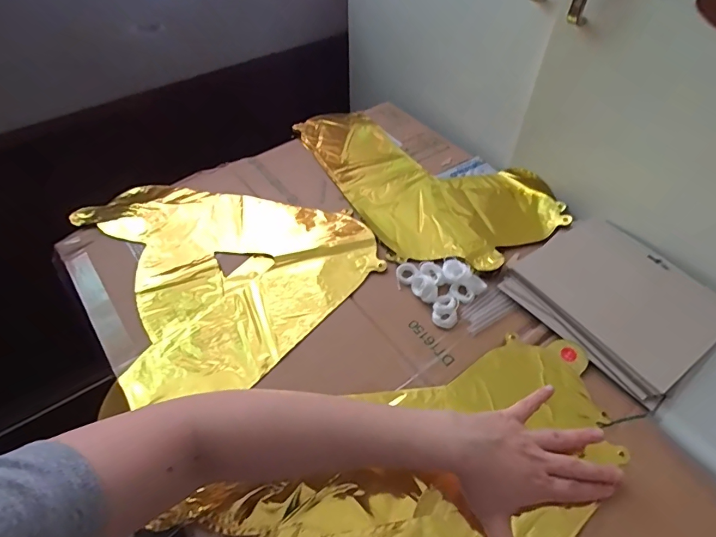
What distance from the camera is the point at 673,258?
0.595 meters

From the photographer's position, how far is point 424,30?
1.014 metres

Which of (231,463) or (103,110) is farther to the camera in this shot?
(103,110)

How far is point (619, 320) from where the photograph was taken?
0.607 metres

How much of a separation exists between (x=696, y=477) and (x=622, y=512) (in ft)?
0.269

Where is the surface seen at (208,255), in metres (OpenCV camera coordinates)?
(-0.187, -0.017, 0.551)

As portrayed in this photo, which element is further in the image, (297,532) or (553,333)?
(553,333)

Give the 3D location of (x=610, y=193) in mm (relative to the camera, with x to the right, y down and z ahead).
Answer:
(349, -104, 607)

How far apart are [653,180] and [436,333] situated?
1.256 ft

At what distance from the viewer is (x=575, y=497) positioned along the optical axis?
0.370 metres

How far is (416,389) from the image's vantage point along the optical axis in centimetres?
44.1

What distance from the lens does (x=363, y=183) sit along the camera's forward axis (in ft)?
2.146

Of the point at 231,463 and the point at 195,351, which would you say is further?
the point at 195,351

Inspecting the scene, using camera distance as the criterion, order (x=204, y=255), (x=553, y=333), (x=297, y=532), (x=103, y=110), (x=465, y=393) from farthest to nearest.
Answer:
(x=103, y=110) → (x=204, y=255) → (x=553, y=333) → (x=465, y=393) → (x=297, y=532)

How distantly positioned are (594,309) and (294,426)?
1.583 feet

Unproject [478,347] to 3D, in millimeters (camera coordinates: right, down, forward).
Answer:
(130, 85, 472)

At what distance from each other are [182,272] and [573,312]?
0.534m

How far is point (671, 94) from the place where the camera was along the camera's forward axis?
1.863ft

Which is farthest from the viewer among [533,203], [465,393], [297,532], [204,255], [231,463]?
[533,203]

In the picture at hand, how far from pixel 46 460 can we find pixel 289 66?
0.966m

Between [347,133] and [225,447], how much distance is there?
0.567 m

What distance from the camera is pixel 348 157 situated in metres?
0.698

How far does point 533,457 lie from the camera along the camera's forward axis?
37.0 cm
